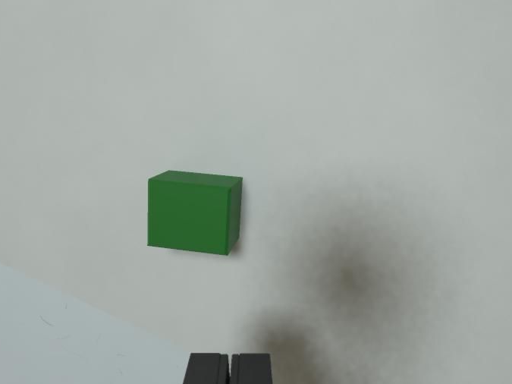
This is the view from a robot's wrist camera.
From the fingertips, the distance to the block comes to 60 mm.
The side offset from the fingertips to the surface at (496, 128) works out to 98 mm to the right.
For alignment with the surface at (315, 118), the direction of travel is right.
Counting only the direction the gripper points, the surface at (496, 128) is ahead of the jaw tips by 76 mm.
